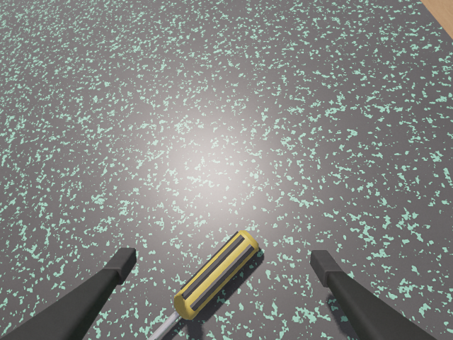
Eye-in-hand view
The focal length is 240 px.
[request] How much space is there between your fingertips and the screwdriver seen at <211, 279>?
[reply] roughly 4.6 cm
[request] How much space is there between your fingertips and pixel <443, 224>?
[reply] roughly 17.2 cm
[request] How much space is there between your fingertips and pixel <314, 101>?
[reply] roughly 18.4 cm
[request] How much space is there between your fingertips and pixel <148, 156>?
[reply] roughly 15.2 cm
